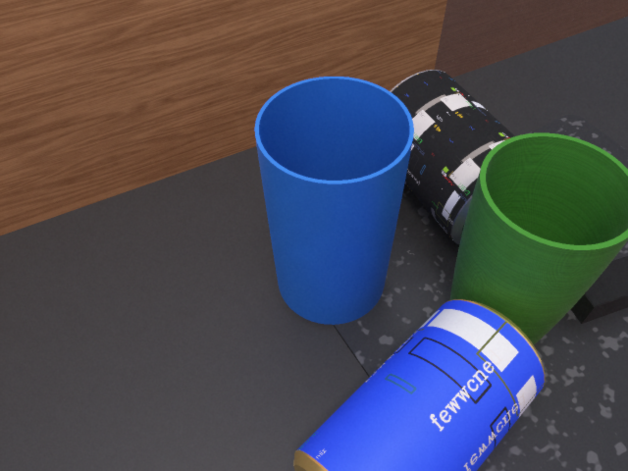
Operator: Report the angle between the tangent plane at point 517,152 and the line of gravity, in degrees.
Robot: ~0 degrees.
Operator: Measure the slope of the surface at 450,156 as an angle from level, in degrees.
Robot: ~39 degrees.
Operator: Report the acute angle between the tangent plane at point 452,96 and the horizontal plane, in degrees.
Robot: ~9 degrees.
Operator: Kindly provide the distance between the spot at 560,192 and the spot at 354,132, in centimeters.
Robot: ~11.9 cm.
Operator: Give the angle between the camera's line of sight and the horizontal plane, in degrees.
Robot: ~53 degrees.
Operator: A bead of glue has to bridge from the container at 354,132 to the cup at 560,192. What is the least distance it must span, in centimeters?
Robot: ~3.5 cm.
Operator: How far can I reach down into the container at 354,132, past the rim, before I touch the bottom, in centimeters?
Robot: ~12.8 cm.
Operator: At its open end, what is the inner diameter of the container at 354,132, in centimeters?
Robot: ~7.2 cm.
